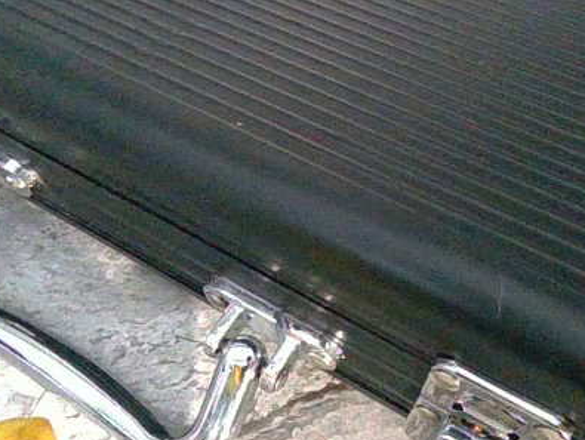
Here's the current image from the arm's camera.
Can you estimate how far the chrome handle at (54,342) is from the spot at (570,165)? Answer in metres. 0.134 metres
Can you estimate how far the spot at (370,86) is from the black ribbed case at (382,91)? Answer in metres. 0.003 metres
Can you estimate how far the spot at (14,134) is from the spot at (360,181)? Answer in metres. 0.089 metres
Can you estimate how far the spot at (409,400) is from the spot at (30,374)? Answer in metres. 0.098 metres
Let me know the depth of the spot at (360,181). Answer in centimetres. 11.1 centimetres
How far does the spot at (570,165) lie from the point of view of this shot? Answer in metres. 0.115 metres
